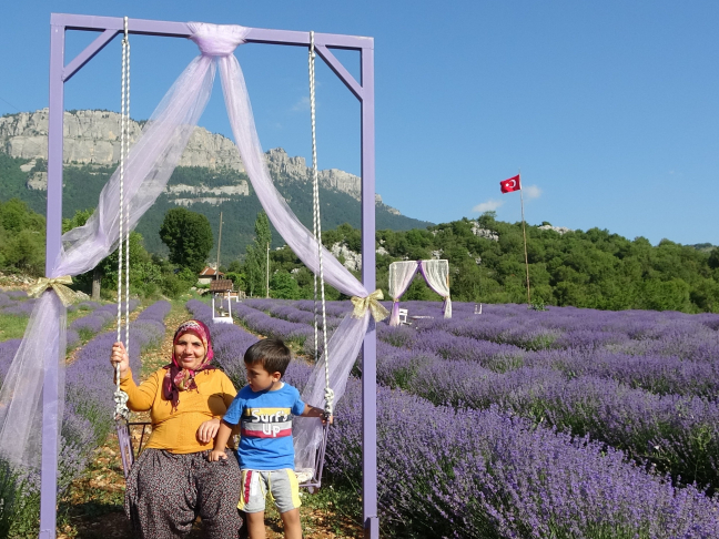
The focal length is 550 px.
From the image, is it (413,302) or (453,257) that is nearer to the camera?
(413,302)

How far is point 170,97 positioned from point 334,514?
7.09 ft

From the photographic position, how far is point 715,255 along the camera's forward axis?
35409 millimetres

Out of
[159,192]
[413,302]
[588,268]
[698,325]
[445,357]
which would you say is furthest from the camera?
[588,268]

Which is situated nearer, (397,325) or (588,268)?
(397,325)

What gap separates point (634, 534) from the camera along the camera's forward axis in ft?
5.58

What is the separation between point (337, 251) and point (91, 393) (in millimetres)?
40031

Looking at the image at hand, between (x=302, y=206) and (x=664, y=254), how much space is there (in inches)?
1537

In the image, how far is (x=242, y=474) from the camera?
203cm

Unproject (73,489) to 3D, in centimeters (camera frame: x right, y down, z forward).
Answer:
(-157, 121, 292)

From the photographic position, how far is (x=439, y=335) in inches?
341

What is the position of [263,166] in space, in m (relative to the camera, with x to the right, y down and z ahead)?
(-0.41, -0.44, 2.33)

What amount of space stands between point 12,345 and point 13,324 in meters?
5.82

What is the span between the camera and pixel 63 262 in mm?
2007

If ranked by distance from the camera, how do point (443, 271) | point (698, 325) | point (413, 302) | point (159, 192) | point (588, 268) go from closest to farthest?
point (159, 192)
point (698, 325)
point (443, 271)
point (413, 302)
point (588, 268)

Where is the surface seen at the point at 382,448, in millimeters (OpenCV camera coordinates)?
(106, 882, 2754)

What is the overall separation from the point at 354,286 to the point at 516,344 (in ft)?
22.9

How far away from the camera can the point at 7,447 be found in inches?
77.2

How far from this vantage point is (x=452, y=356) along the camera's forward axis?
24.2 feet

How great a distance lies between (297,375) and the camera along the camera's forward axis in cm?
463

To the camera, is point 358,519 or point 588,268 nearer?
point 358,519

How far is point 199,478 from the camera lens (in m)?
1.99

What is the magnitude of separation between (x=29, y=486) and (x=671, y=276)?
34959mm
